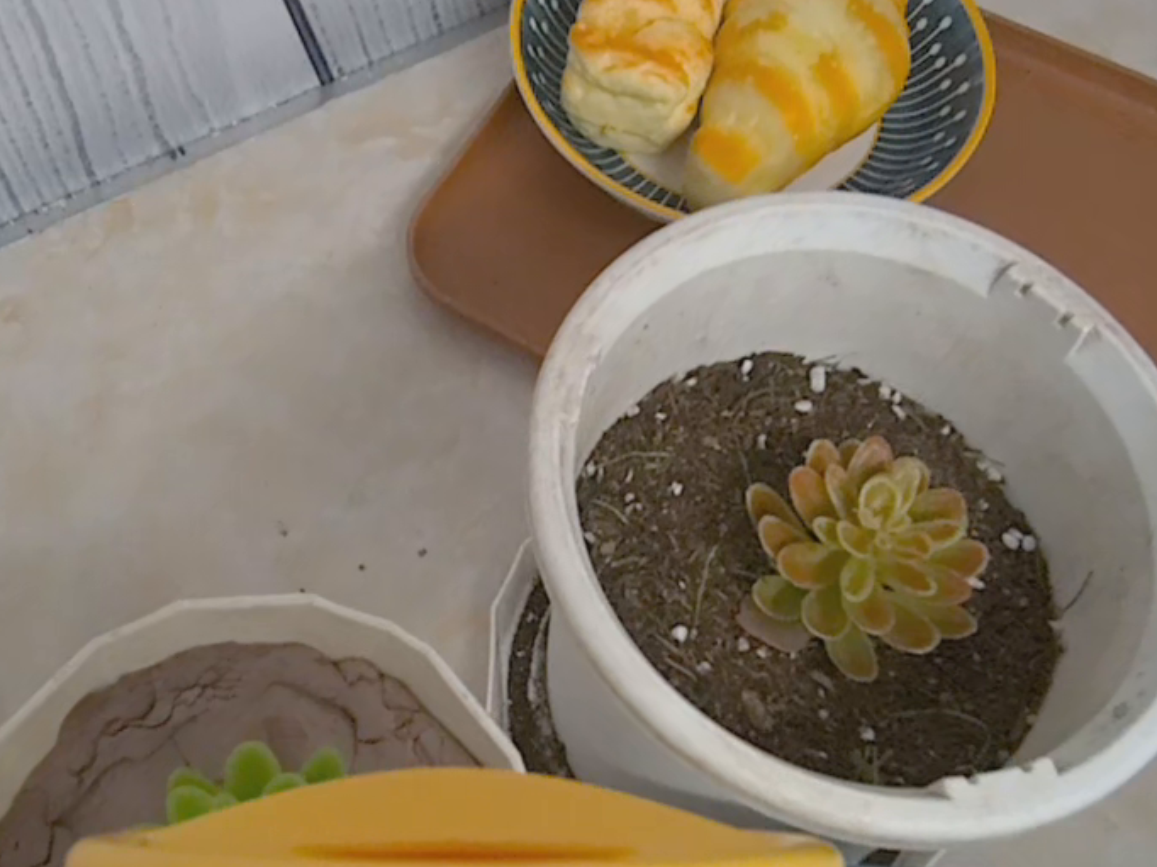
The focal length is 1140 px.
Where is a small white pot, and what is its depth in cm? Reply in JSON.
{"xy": [888, 285], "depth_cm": 32.1}
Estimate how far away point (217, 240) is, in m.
0.482
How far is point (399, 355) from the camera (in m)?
0.459
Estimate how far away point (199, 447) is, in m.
0.439
